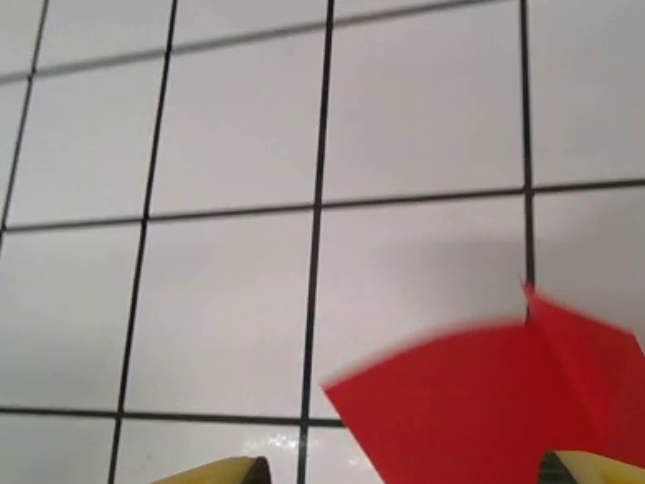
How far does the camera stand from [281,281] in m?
0.31

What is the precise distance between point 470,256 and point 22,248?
0.26m

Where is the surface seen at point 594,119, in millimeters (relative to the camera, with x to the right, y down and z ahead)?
(118, -53, 272)

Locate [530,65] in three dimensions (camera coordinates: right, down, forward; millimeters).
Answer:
(95, -81, 291)

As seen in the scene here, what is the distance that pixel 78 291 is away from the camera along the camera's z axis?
1.182 ft

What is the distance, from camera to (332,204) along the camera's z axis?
1.026ft

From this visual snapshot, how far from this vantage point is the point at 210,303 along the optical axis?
325mm

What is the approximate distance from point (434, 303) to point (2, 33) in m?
0.34

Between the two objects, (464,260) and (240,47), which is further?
(240,47)

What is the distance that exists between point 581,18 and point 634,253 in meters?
0.11

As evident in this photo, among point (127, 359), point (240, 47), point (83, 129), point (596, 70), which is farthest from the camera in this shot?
point (83, 129)

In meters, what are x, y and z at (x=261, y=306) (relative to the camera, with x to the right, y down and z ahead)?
(-0.028, 0.031, 0.313)

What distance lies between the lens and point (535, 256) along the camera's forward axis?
0.876ft

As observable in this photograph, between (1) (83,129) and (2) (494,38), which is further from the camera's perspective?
(1) (83,129)

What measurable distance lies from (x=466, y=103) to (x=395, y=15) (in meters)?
0.06

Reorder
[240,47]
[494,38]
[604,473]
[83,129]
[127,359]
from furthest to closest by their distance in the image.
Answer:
[83,129] → [240,47] → [127,359] → [494,38] → [604,473]

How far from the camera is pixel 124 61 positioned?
39.2 cm

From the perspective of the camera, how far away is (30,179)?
0.40m

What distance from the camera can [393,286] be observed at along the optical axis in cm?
28.9

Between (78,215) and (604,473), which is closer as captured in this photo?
(604,473)

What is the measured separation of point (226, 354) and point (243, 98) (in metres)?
0.13

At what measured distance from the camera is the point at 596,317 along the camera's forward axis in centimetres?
25.0
